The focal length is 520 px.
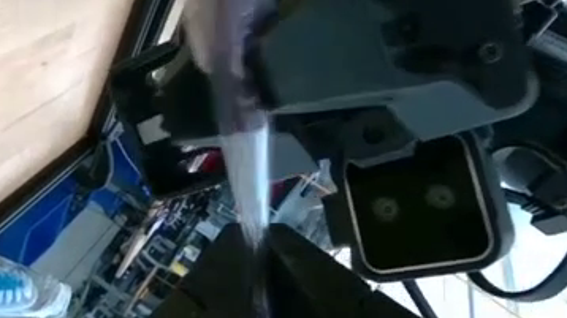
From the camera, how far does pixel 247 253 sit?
89 mm

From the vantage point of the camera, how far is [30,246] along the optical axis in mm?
2946

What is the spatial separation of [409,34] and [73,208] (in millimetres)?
3410

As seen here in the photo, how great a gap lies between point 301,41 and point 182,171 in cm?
11.1

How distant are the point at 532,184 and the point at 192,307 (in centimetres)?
19.6

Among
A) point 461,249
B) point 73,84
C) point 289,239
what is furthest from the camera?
point 73,84

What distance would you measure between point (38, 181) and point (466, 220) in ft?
1.659

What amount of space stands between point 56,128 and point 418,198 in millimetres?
463

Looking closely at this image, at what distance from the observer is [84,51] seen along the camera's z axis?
0.486 meters

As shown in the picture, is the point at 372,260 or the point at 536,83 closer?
the point at 536,83

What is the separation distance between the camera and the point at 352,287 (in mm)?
77

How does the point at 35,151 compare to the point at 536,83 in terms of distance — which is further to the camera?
the point at 35,151

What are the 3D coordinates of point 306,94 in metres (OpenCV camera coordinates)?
(0.004, -0.012, 0.098)

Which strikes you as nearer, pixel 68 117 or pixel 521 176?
pixel 521 176

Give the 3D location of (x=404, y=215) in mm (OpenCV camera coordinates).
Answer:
(40, 19, 183)

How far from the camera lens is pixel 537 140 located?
0.217m

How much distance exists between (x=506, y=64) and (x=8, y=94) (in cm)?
38.8

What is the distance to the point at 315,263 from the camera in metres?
0.085

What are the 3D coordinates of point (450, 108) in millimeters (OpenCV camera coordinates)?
(40, -13, 134)

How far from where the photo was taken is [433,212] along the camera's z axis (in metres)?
0.180

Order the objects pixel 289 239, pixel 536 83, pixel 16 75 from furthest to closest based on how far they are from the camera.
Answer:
pixel 16 75 → pixel 536 83 → pixel 289 239

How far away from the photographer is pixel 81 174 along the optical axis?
66.6 centimetres

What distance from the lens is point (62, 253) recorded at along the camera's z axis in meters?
4.076
